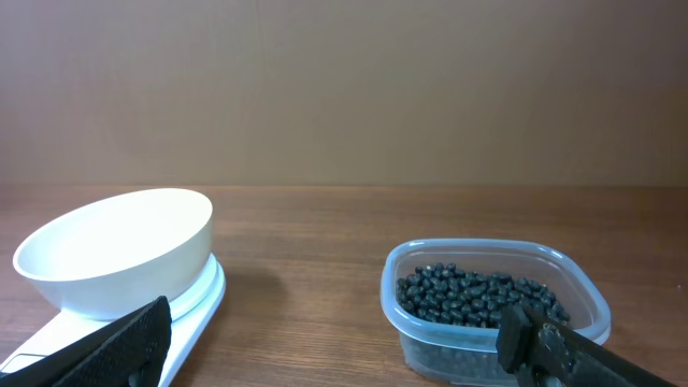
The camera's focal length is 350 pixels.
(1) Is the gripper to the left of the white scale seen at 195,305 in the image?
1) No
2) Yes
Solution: 1
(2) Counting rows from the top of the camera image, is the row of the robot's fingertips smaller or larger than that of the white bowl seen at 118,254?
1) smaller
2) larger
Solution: 2
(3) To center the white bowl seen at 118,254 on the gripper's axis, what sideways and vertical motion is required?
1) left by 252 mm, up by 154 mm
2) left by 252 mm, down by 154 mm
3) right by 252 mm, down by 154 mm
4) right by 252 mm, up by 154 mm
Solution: 2
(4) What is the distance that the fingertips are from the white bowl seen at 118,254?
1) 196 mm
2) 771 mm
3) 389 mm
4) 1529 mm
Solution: 3
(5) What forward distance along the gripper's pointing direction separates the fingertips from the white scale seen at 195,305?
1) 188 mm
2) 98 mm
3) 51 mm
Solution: 1
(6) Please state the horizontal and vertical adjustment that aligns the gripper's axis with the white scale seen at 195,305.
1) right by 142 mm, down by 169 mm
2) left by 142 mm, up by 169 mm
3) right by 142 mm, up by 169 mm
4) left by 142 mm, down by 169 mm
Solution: 4
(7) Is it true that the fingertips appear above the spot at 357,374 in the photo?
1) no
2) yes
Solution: 2
